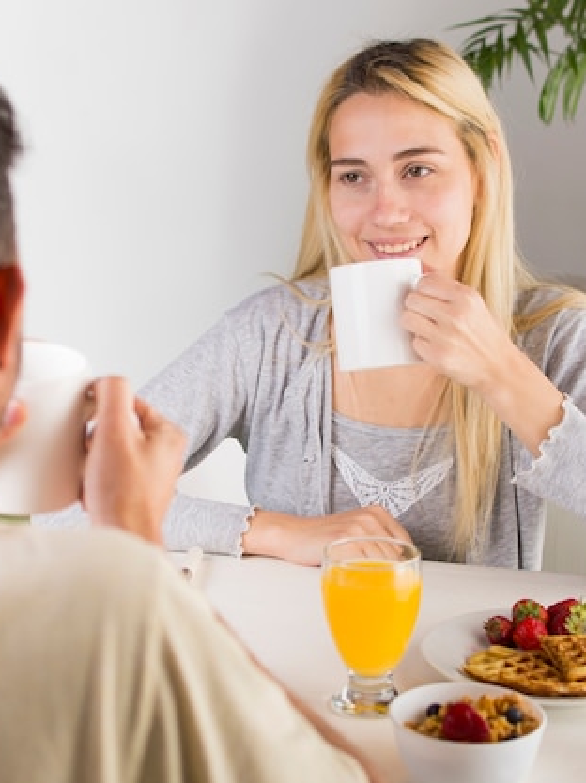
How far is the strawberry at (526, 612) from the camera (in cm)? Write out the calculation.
Opposite edges: (511, 611), (546, 611)
Actual size ≈ 3.0 cm
Size in the image = 546 - 511 = 35 px
Focal length ≈ 1450 px
Depth = focal length · actual size / size in the image = 1450 · 3.0 / 35 = 124.3 cm
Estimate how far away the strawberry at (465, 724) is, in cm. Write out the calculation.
Opposite edges: (440, 730), (490, 730)
Actual size ≈ 3.4 cm
Size in the image = 490 - 440 = 50 px
Depth = focal length · actual size / size in the image = 1450 · 3.4 / 50 = 98.6 cm
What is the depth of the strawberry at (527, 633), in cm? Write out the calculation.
Opposite edges: (511, 634), (548, 634)
Actual size ≈ 3.1 cm
Size in the image = 548 - 511 = 37 px
Depth = focal length · actual size / size in the image = 1450 · 3.1 / 37 = 121.5 cm
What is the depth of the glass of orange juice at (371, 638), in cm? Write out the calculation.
Opposite edges: (371, 537), (371, 717)
Actual size ≈ 14.5 cm
Size in the image = 717 - 537 = 180 px
Depth = focal length · actual size / size in the image = 1450 · 14.5 / 180 = 116.8 cm
